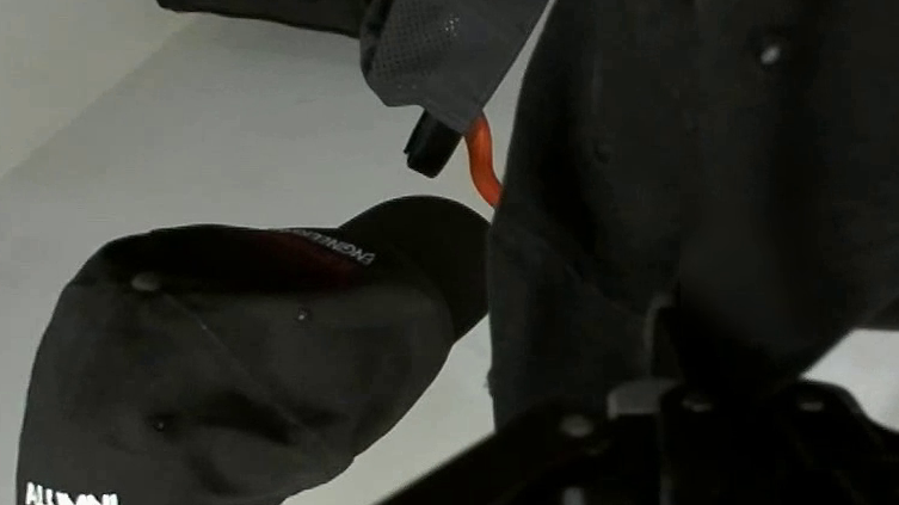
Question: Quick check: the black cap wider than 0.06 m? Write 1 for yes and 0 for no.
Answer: 1

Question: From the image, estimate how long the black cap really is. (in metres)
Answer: 0.28

